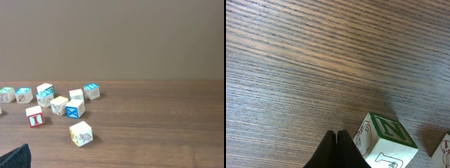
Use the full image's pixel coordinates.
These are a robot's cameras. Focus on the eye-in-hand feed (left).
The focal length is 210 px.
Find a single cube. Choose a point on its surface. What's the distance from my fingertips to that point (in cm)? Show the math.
Where the fingertips would meet: at (130, 157), depth ≈ 9.5 cm
Single cube: at (80, 134), depth ≈ 36.9 cm
Ahead = object depth - fingertip depth = 36.9 - 9.5 = 27.4 cm
Right of the fingertips ≈ -9.0 cm
Down from the fingertips ≈ 6.0 cm
Straight-line distance = sqrt(ahead^2 + right^2 + down^2) = sqrt(27.4^2 + (-9.0)^2 + 6.0^2) = 29.5 cm
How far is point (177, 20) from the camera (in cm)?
56.9
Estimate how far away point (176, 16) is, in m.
0.564
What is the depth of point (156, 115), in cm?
46.1
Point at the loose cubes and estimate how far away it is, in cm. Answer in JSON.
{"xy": [46, 100], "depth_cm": 50.4}
